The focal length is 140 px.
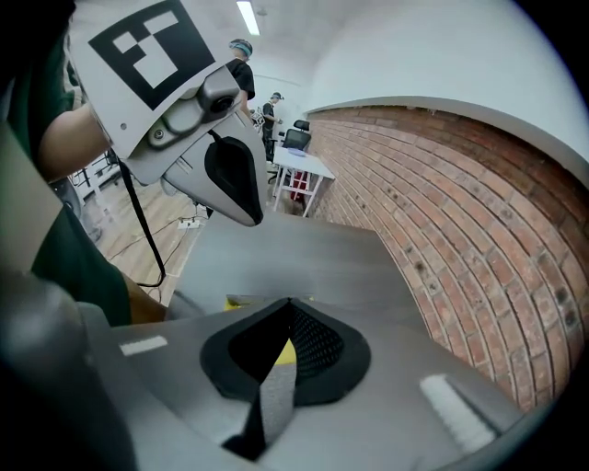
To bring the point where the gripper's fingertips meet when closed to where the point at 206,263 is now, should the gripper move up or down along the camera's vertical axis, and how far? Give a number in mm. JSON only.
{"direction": "down", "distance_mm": 35}

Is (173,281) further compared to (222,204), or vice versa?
(173,281)

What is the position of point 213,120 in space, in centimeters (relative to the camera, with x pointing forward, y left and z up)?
(8.2, 6.1, 8.6)

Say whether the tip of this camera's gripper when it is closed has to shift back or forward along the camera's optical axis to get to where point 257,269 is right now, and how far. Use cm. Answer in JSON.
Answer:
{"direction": "forward", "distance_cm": 27.2}

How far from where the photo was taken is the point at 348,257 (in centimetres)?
51.2

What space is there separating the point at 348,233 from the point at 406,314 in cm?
41.2

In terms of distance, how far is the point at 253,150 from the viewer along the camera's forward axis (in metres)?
0.12

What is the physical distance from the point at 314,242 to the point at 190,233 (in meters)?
1.33

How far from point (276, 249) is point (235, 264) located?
13.8cm

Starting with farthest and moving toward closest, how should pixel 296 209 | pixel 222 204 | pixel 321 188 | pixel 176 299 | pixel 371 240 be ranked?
pixel 296 209 → pixel 321 188 → pixel 371 240 → pixel 176 299 → pixel 222 204

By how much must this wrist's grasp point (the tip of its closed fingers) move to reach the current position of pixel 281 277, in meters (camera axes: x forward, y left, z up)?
(0.275, 0.027, -0.076)

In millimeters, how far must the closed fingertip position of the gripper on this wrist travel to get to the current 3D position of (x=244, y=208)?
93

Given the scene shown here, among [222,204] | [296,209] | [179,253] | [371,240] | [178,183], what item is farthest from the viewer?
[296,209]

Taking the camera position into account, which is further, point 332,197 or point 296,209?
point 296,209

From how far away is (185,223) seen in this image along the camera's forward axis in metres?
1.28

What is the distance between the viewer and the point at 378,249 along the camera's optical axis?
602 mm

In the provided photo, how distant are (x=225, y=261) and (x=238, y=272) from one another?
0.05m

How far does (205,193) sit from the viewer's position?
0.330 feet

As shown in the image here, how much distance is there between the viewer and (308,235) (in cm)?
54.2

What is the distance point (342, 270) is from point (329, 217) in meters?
0.89

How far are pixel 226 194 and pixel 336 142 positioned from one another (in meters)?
1.64

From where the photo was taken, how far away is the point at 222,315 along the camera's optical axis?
6.6 cm

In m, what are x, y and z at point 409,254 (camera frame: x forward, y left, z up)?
(0.501, -0.509, -0.100)

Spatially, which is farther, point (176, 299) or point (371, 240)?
point (371, 240)

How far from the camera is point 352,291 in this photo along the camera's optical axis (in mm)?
404

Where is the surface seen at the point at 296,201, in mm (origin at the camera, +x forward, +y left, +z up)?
(2250, -57, 487)

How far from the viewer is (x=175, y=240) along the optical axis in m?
1.11
